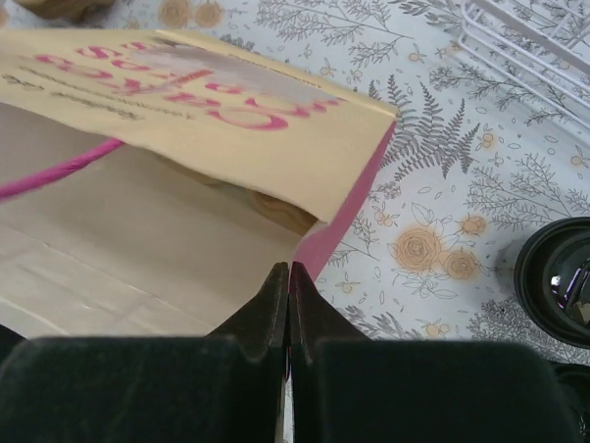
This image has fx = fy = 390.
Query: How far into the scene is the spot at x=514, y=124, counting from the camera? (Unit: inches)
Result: 14.1
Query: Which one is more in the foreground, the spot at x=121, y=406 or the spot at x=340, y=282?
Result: spot at x=121, y=406
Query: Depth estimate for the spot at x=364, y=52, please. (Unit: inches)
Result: 15.2
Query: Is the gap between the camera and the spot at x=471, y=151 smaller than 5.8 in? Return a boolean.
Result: False
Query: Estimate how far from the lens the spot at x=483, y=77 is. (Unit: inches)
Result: 14.4
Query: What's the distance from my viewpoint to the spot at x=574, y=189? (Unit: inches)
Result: 13.7
